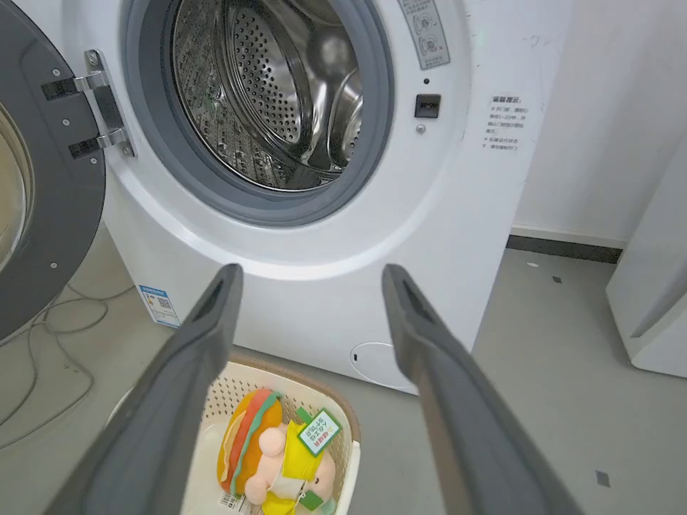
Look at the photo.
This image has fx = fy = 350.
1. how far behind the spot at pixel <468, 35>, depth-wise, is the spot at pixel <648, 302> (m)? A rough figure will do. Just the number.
0.34
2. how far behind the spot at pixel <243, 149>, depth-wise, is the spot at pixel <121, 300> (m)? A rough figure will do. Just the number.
0.12
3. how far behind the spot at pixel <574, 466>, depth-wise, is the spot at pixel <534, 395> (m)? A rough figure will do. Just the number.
0.09
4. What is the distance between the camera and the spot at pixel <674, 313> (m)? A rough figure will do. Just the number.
0.58
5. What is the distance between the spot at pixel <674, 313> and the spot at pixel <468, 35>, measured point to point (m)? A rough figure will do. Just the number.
0.57
